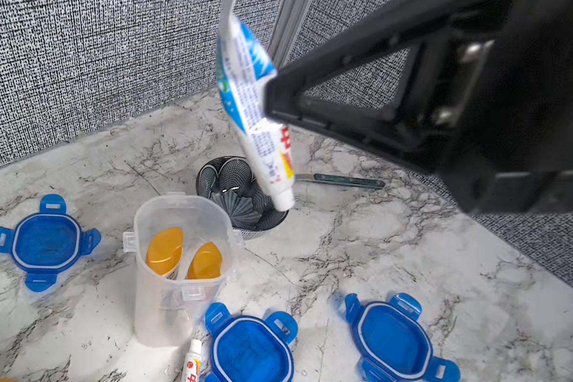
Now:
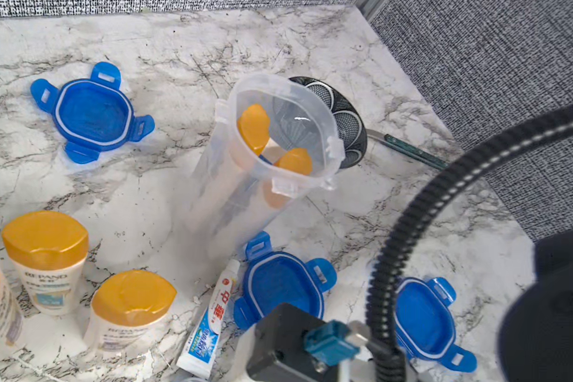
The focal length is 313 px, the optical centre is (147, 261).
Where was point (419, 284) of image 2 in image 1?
[382, 306]
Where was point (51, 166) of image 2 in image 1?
[16, 300]
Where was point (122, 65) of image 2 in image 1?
[66, 189]
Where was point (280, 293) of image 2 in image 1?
[248, 357]
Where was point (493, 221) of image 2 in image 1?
[440, 220]
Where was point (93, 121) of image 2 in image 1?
[47, 247]
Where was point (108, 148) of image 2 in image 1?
[64, 267]
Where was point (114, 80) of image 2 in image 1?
[60, 206]
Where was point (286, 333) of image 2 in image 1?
moved
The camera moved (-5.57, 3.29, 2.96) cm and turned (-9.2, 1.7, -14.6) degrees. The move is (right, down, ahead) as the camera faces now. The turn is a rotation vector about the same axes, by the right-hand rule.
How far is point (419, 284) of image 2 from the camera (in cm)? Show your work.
Match in image 1: (382, 306)
Lens distortion: small
Corrected for the turn = (382, 306) rotated by (9.2, -1.7, 14.6) degrees = (351, 309)
Parallax in x = 351 - 419 = -68 px
Pixels from centre = 351 - 147 = 204 px
Depth = (focal length * move right - pixels from centre * move ahead) / parallax = (313 * (-5.57) - 204 * 2.96) / (-68) = (-1743.41 - 603.84) / (-68) = -2347.25 / (-68) = 34.5 cm
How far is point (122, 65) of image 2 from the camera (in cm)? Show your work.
Match in image 1: (66, 189)
Lens distortion: small, but non-square pixels can throw off triangulation
Estimated depth ~ 35.8 cm
